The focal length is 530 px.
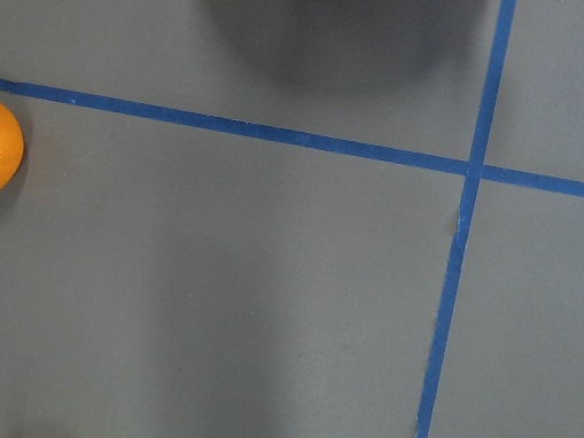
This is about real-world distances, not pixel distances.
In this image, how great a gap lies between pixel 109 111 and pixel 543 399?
366 mm

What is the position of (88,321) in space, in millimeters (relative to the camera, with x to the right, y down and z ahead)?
(-148, 75, 382)

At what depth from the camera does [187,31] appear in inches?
14.72

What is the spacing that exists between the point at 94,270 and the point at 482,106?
0.976 feet

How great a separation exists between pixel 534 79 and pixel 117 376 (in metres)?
0.360

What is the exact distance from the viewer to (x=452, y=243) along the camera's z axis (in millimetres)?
372

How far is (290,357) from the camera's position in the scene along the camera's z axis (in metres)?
0.379

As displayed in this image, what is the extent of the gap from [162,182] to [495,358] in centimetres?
26.4

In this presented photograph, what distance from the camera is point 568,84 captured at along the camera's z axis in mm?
367

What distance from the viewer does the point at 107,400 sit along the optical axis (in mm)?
383

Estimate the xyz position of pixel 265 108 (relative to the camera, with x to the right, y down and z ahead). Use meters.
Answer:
(-0.019, -0.078, 0.374)

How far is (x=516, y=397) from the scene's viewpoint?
37.4 cm

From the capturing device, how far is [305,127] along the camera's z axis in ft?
1.225

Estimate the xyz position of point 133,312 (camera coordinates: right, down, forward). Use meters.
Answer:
(-0.114, 0.068, 0.381)

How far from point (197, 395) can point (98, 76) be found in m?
0.241

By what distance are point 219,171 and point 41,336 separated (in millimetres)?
178

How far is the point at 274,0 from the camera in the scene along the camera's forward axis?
0.371 metres

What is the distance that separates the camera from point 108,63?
37.6 centimetres
